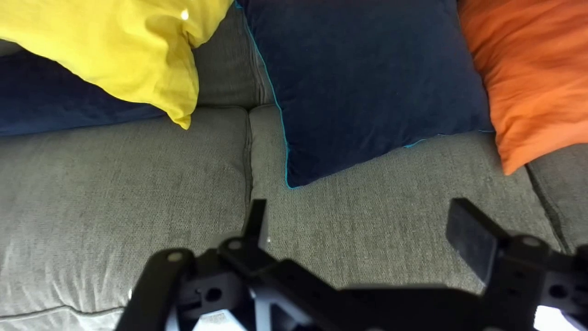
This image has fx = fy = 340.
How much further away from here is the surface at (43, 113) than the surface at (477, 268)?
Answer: Roughly 51.3 centimeters.
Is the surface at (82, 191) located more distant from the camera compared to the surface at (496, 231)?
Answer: Yes.
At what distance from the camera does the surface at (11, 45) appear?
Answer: Roughly 64.5 centimeters.
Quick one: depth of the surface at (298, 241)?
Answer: Roughly 62.3 centimeters.
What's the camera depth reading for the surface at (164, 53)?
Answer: Roughly 56.0 centimeters.
